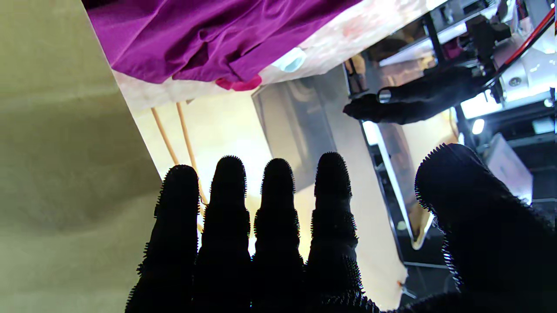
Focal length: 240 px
depth at the spot at pixel (x=172, y=80) (mm): 435
depth at the spot at pixel (x=55, y=141) (mm): 109
depth at the spot at pixel (x=399, y=174) (mm): 1558
depth at the spot at pixel (x=24, y=187) (mm): 100
depth at the spot at pixel (x=191, y=133) (mm): 643
depth at the spot at pixel (x=11, y=286) (mm): 94
